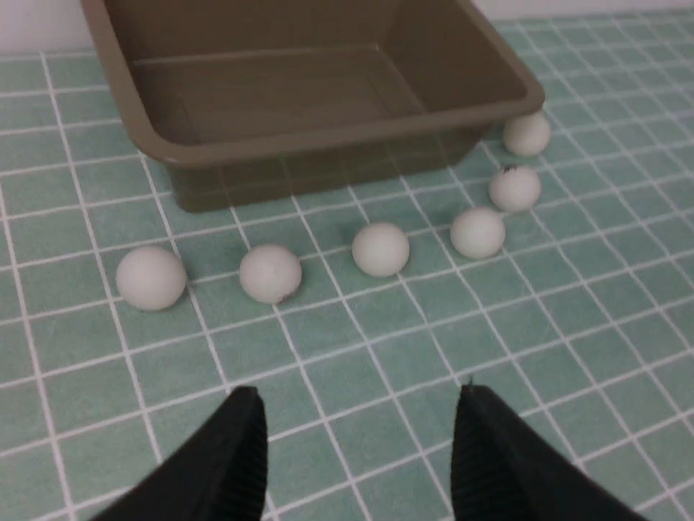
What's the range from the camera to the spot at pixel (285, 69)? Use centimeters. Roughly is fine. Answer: 56 centimeters
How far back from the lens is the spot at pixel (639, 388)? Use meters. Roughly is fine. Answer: 0.46 meters
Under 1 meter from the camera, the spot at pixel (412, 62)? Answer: yes
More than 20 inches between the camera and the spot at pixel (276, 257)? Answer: no
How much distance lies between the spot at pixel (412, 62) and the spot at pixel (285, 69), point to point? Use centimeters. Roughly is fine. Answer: 12 centimeters
